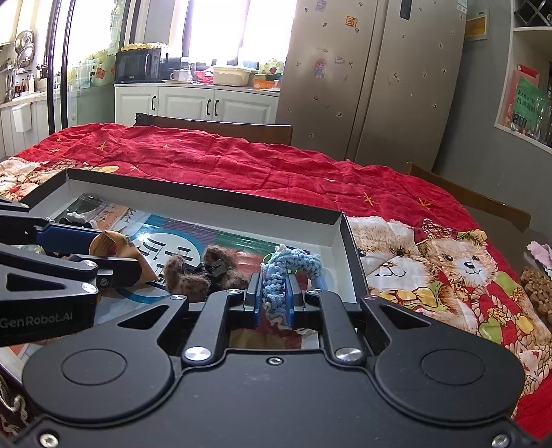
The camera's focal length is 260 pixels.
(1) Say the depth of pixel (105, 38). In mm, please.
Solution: 1359 millimetres
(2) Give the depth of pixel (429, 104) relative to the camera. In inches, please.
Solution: 42.0 inches
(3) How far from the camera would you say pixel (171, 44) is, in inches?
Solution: 66.3 inches
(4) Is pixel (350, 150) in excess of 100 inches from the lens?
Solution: no
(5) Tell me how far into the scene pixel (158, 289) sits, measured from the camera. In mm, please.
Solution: 165 millimetres
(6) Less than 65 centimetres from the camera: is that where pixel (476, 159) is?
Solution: no
